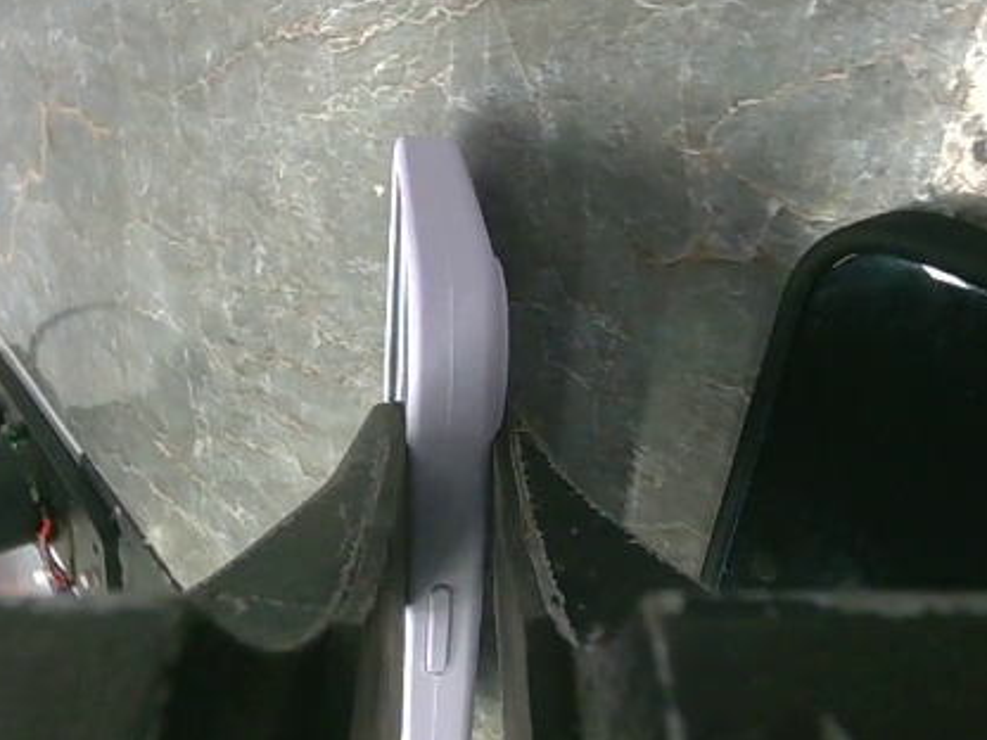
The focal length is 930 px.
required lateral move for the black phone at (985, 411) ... right
